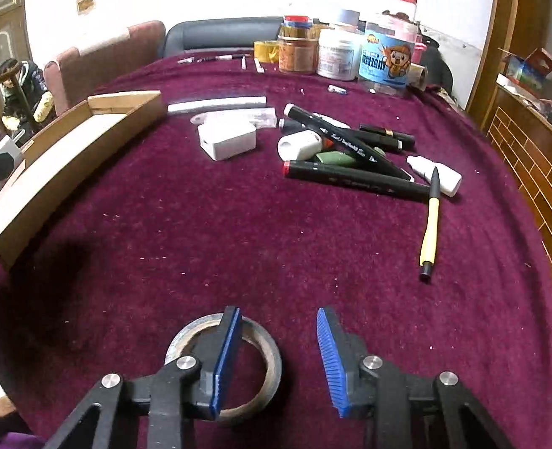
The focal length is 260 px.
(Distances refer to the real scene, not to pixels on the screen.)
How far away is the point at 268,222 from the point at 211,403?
146 millimetres

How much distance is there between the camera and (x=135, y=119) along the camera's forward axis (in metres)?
0.278

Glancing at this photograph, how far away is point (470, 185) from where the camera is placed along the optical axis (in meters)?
0.250

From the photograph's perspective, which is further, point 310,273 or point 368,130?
point 368,130

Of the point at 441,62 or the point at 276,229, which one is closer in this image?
the point at 276,229

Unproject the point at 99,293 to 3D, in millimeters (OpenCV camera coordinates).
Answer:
(-124, 45, 147)

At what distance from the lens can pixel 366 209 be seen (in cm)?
20.8

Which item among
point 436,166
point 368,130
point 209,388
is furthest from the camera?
point 368,130

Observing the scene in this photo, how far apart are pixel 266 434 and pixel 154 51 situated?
2050 mm

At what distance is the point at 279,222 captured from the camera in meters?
0.195

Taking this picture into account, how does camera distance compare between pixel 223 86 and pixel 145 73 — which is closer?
pixel 223 86

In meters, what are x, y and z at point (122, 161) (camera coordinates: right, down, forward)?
(-0.174, -0.075, 0.253)

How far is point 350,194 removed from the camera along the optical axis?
22.0 cm

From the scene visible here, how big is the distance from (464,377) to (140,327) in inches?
8.28

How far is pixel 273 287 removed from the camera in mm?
158

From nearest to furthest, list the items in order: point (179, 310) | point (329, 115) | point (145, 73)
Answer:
1. point (179, 310)
2. point (329, 115)
3. point (145, 73)

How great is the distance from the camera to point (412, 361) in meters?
0.124

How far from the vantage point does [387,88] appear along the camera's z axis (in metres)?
0.409

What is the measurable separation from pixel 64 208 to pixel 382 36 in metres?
0.529

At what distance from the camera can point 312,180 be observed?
0.229 meters

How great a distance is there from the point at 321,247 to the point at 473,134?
0.339 m

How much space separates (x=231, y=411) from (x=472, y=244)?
0.232m

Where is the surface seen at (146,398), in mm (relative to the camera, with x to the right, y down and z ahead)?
(-40, 52, 59)
